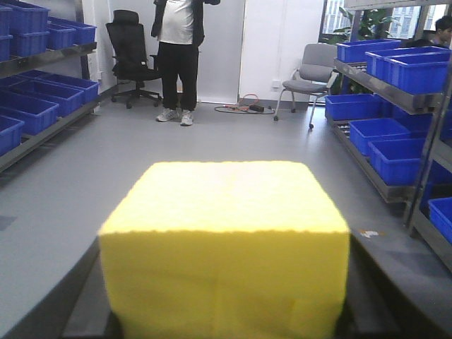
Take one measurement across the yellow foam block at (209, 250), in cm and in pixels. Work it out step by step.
True size ≈ 5.3 cm
Opposite edges: (101, 250), (349, 250)
Apparent size = 349 − 101 = 248 px
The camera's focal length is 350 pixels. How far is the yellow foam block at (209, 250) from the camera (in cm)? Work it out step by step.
Distance = focal length × true size / apparent size = 350 × 5.3 / 248 = 7.5 cm
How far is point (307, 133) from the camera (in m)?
3.481
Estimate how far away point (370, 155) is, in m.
2.288
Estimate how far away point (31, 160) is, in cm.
255.5
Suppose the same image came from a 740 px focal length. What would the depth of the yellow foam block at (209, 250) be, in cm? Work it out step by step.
Distance = focal length × true size / apparent size = 740 × 5.3 / 248 = 15.8 cm
